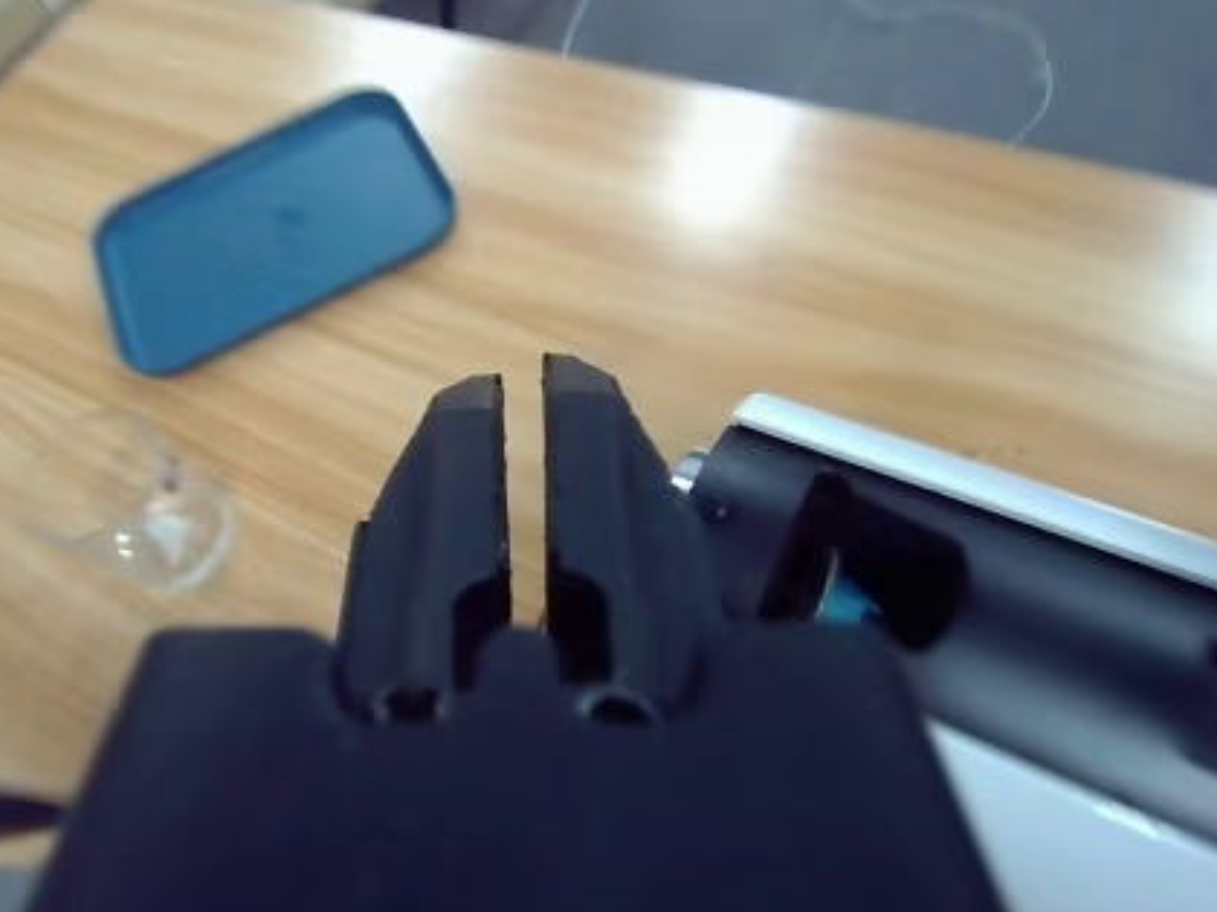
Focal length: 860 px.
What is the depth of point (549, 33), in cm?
181.9
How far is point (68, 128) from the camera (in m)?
0.68
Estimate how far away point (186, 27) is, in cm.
72.1
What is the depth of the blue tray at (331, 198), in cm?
57.3
